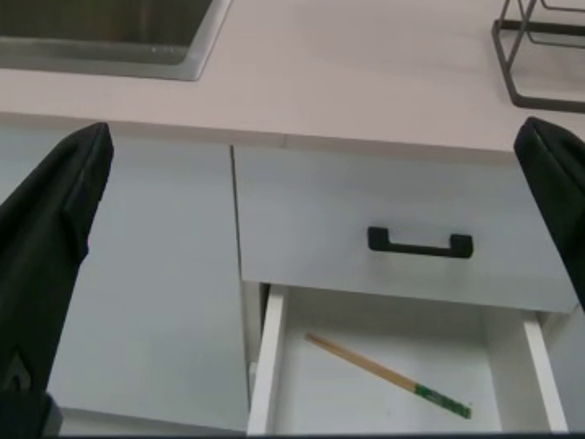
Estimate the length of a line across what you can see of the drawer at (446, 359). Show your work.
Real span ≈ 32.3 cm
Endpoints: (259, 359), (548, 359)
Span in pixels = 548 - 259 = 289 px
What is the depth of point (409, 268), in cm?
56.7
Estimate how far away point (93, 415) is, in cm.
95.3
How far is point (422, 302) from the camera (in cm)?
78.7
